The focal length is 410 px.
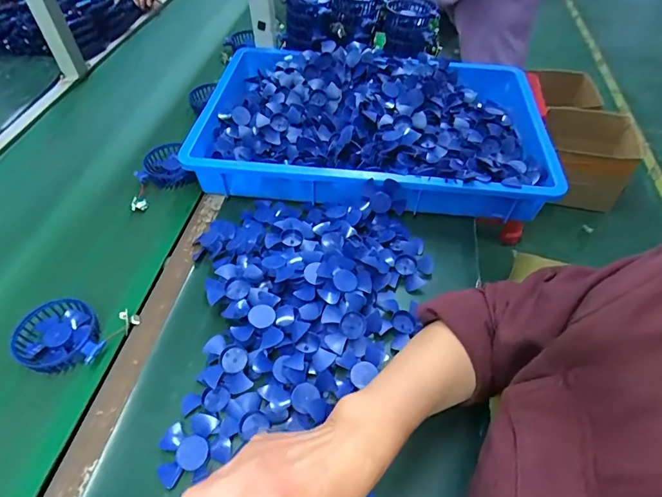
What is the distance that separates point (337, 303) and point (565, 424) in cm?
27.7

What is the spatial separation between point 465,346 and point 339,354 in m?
0.153

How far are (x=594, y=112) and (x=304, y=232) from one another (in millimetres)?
1663

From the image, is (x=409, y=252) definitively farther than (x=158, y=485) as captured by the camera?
Yes

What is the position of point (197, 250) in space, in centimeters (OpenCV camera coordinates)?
(-19.3, 0.2, 59.6)

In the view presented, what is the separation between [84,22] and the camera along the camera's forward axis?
3.240ft

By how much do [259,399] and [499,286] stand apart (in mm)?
279

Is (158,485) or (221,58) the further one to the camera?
(221,58)

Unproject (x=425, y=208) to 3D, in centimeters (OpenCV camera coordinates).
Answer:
(14.6, -6.1, 63.9)

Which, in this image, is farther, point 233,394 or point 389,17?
point 389,17

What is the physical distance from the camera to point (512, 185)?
0.587 m

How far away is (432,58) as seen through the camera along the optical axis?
849mm

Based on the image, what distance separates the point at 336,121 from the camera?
0.677m

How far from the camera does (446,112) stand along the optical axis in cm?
74.0

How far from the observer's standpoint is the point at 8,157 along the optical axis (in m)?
0.774

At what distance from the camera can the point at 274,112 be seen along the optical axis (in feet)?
2.238

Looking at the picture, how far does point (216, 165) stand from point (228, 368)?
0.997 ft

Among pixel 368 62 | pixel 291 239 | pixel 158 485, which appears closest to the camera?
pixel 158 485

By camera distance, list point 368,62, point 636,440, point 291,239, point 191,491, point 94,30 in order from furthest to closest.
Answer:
1. point 94,30
2. point 368,62
3. point 291,239
4. point 191,491
5. point 636,440

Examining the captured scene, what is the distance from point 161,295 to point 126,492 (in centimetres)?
23.4

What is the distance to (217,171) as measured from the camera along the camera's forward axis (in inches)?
24.45

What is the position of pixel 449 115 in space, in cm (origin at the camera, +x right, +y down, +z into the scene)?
(21.4, -23.9, 74.2)

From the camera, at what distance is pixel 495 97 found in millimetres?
782
